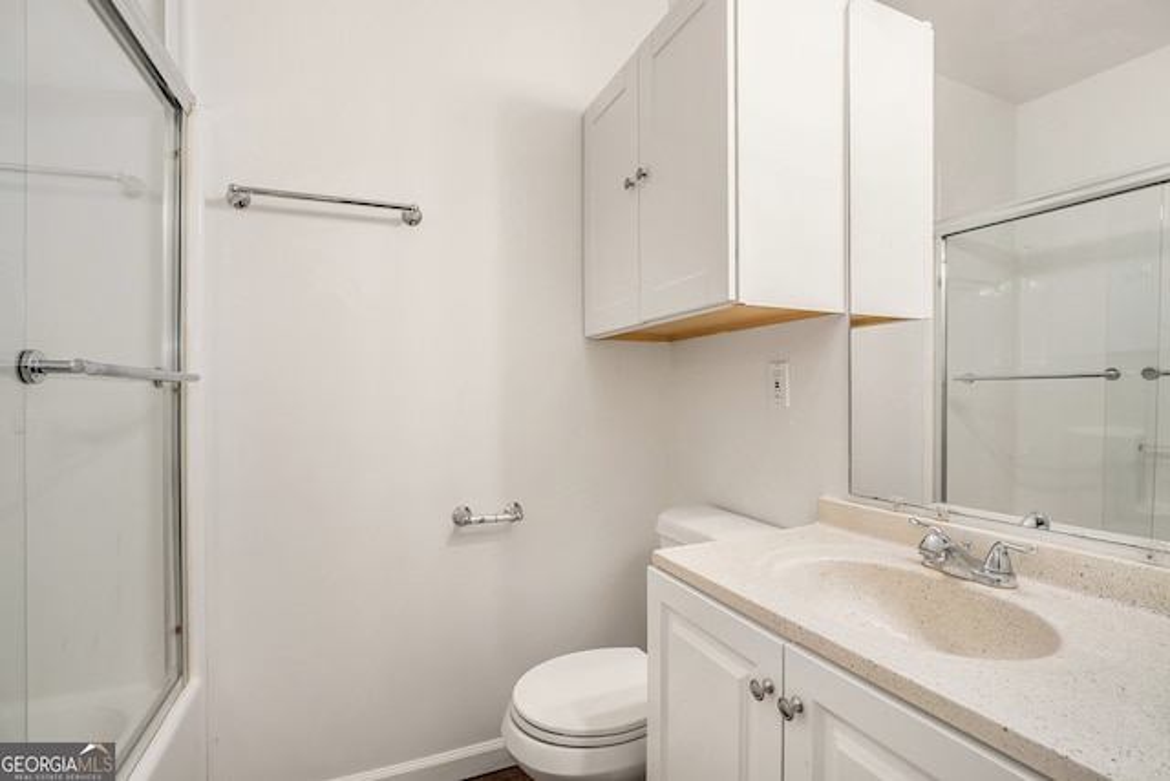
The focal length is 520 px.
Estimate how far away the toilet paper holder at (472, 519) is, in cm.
159.8
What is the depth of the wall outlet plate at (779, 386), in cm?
142.9
